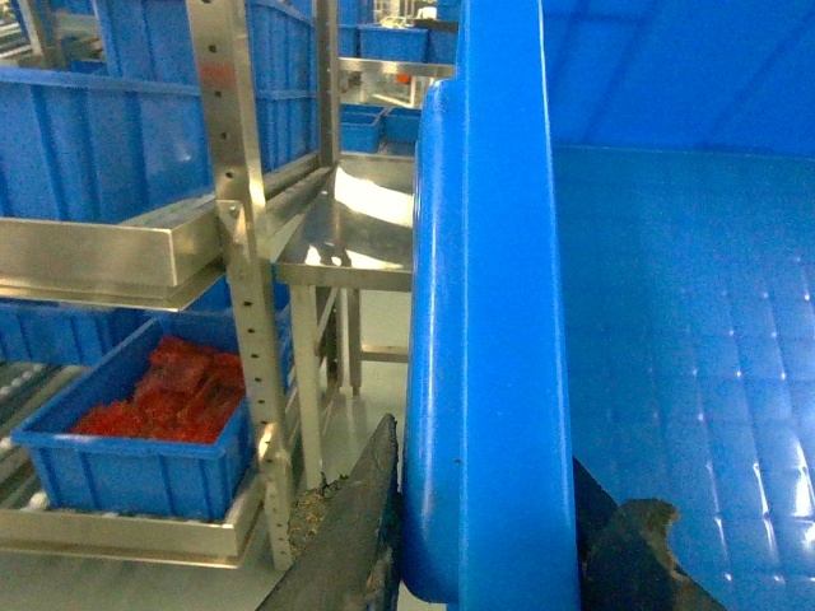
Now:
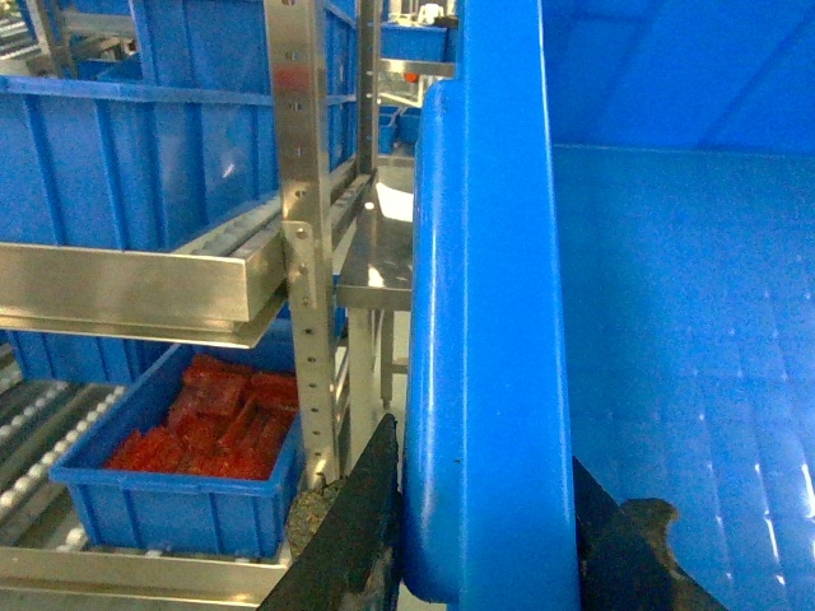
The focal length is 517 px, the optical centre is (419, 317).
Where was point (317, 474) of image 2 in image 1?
[265, 442]
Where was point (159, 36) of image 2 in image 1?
[121, 33]
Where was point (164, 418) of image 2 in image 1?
[130, 393]
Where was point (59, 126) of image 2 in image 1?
[3, 109]
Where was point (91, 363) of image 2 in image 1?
[66, 346]
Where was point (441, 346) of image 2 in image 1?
moved
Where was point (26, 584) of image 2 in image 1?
out of view
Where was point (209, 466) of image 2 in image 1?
[167, 435]
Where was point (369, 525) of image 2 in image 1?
on the gripper
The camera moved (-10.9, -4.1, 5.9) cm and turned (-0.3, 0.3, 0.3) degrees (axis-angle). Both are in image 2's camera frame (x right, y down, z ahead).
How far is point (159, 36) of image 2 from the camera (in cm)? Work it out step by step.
In image 1: (121, 33)
Lens distortion: small
Corrected for the turn = (121, 33) rotated by (0.3, -0.3, -0.3) degrees = (115, 30)
Disparity in x = 115 − 159 = -44 px
Pixels from centre = 115 − 419 = -304 px
Depth = (focal length × move right − pixels from centre × move ahead) ÷ disparity = (517 × (-10.9) − (-304) × 5.9) ÷ (-44) = (-5635.3 − (-1793.6)) ÷ (-44) = -3841.7 ÷ (-44) = 87.3 cm
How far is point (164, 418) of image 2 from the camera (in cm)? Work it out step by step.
In image 1: (130, 393)
Lens distortion: small
Corrected for the turn = (130, 393) rotated by (0.3, -0.3, -0.3) degrees = (127, 392)
Disparity in x = 127 − 164 = -37 px
Pixels from centre = 127 − 419 = -292 px
Depth = (focal length × move right − pixels from centre × move ahead) ÷ disparity = (517 × (-10.9) − (-292) × 5.9) ÷ (-37) = (-5635.3 − (-1722.8)) ÷ (-37) = -3912.5 ÷ (-37) = 105.7 cm
